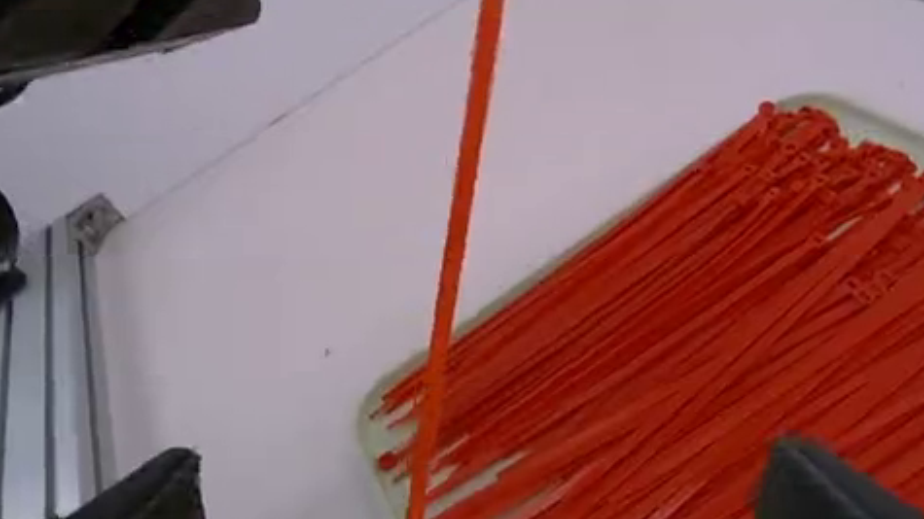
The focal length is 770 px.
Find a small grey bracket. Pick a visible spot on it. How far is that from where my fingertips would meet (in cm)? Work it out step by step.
Where the fingertips would meet: pixel (486, 484), depth ≈ 9.5 cm
Small grey bracket: pixel (96, 216), depth ≈ 75.8 cm
Forward = object depth - fingertip depth = 75.8 - 9.5 = 66.3 cm
Right of the fingertips ≈ -38.5 cm
Down from the fingertips ≈ -2.3 cm
Distance = √(forward² + right² + down²) = √(66.3² + (-38.5)² + (-2.3)²) = 76.7 cm
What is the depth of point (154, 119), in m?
0.744
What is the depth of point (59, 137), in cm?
71.3
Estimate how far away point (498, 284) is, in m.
0.508
